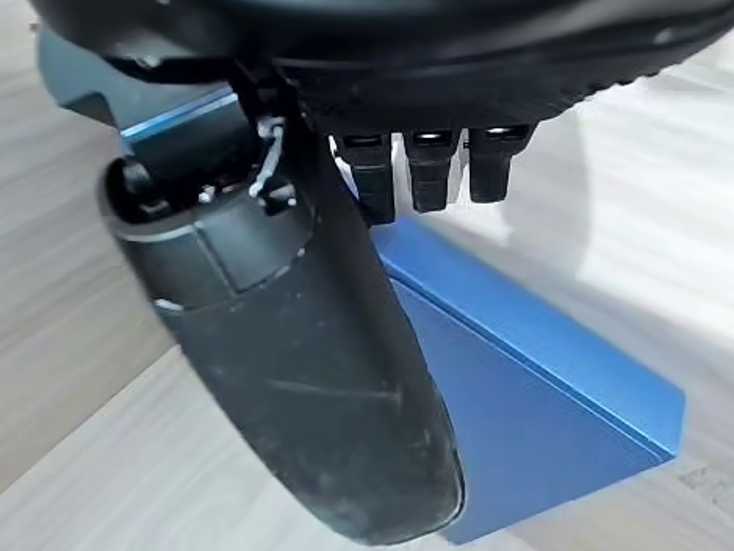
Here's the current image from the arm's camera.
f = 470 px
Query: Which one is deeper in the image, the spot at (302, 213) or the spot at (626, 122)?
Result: spot at (626, 122)
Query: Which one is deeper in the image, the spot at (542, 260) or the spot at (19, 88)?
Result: spot at (19, 88)
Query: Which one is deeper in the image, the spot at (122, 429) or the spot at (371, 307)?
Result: spot at (122, 429)
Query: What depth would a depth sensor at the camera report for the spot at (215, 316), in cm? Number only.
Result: 6.3
